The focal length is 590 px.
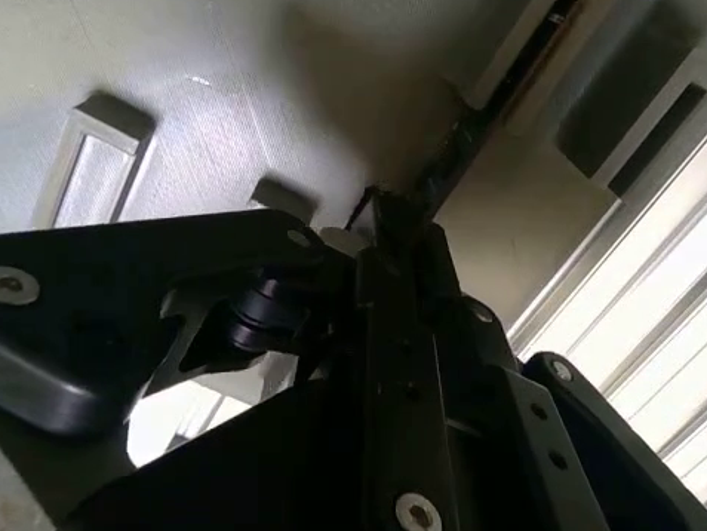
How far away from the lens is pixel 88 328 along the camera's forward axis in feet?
0.238

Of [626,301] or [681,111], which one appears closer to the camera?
[681,111]

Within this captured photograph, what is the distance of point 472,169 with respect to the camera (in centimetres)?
15.7

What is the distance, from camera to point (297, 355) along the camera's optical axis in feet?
0.354

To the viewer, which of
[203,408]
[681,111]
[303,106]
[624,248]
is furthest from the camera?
[203,408]

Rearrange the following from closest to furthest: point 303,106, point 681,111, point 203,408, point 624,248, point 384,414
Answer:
point 384,414
point 681,111
point 303,106
point 624,248
point 203,408

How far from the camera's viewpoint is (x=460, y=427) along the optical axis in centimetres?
9.0

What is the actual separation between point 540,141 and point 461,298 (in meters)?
0.060

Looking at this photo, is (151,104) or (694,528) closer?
(694,528)

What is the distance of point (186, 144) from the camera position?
15.5 centimetres

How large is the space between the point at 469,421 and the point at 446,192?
7.2 centimetres

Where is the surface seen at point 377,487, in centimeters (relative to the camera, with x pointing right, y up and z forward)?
(0.3, -2.4, 6.4)

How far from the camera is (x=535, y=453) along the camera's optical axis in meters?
0.078

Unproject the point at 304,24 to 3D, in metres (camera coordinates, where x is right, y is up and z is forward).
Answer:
(-0.012, 0.058, 0.141)

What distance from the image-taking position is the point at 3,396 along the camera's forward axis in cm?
6.7

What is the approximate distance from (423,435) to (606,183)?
3.55 inches

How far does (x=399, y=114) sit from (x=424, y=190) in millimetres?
21

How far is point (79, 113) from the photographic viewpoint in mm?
142

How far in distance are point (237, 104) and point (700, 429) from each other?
0.199 m

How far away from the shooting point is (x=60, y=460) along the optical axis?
0.216 feet

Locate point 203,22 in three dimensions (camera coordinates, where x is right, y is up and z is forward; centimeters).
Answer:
(-3.6, 5.8, 14.1)

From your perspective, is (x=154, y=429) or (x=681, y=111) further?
(x=154, y=429)

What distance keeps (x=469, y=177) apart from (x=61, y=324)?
0.375 feet
